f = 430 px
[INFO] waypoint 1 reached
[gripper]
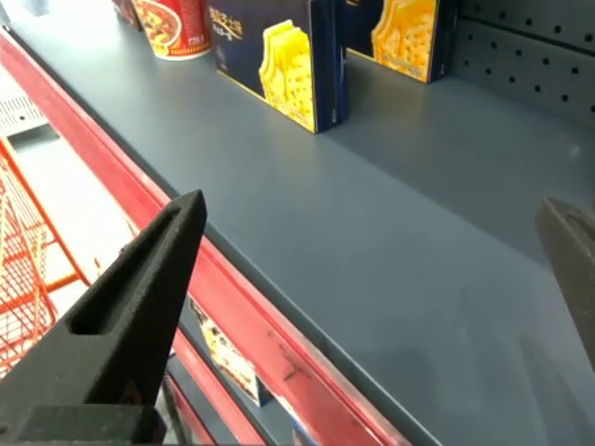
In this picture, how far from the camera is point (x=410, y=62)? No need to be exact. 42 centimetres
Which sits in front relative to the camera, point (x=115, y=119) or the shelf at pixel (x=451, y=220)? The shelf at pixel (x=451, y=220)
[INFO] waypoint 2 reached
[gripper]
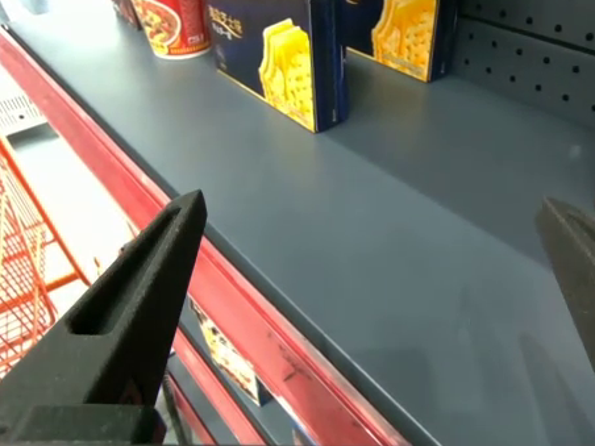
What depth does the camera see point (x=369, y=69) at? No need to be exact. 44 centimetres
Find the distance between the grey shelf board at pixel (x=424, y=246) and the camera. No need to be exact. 27 centimetres
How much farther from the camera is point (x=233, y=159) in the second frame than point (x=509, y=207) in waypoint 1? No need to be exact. 7 centimetres
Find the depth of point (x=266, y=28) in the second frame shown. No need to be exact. 35 centimetres
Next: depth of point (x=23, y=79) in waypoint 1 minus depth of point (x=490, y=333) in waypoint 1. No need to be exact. 31 centimetres
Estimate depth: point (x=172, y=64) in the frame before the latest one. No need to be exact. 48 centimetres
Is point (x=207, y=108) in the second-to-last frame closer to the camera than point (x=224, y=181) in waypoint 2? Nope
